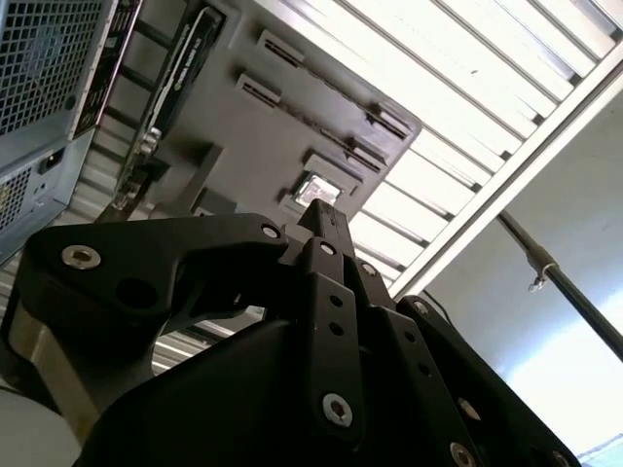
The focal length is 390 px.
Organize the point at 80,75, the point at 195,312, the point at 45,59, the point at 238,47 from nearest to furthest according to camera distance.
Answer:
the point at 195,312 < the point at 45,59 < the point at 80,75 < the point at 238,47

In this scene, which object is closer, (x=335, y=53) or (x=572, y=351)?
(x=335, y=53)

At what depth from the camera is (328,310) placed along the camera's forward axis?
8.6cm

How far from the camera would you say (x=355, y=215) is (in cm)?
38.9

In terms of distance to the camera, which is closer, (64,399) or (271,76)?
(64,399)

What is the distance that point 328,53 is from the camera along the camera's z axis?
31.3 cm

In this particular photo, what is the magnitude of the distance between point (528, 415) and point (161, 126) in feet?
0.863

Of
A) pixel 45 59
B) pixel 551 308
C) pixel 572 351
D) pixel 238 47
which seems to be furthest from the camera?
pixel 572 351

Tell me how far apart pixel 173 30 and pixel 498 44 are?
0.870 ft

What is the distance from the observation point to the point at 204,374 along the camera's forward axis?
0.065m

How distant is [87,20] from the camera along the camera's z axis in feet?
0.756

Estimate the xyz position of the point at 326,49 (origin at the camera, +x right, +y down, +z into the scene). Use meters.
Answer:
(0.013, -0.150, 0.312)

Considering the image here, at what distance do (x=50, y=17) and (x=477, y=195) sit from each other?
0.364 meters

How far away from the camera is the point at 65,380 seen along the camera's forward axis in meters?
0.065

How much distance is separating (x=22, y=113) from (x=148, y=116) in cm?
7.0

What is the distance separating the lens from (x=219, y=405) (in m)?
0.061

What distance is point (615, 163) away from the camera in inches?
46.65

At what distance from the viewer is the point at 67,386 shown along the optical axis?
2.54 inches

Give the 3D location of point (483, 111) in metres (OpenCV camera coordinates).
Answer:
(0.154, -0.109, 0.342)

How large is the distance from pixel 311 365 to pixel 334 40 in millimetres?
302

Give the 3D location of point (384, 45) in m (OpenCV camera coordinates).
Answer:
(0.061, -0.153, 0.313)

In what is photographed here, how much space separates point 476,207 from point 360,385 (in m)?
0.365

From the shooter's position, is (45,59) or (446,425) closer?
(446,425)
